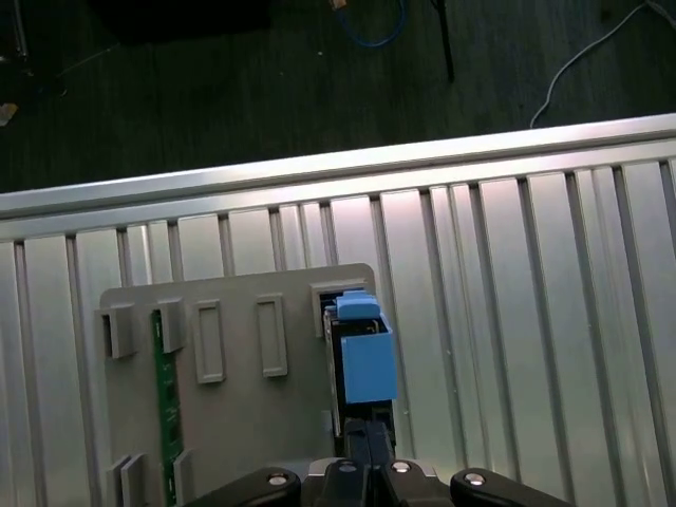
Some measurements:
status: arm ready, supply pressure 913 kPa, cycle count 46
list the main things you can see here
grey plate with slots, green circuit board, blue and black part, gripper, ribbed metal table, cables

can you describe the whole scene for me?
a black gripper reaches in from the bottom towards a blue and black part at the right side of a grey plate. the plate has raised slots and a green circuit board standing in it, and it sits on a ribbed silver metal surface. beyond the edge there's a dark floor with a few cables.

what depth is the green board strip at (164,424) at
11.2 in.

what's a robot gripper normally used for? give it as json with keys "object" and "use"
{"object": "robot gripper", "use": "grasping and moving things"}

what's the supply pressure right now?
913 kPa

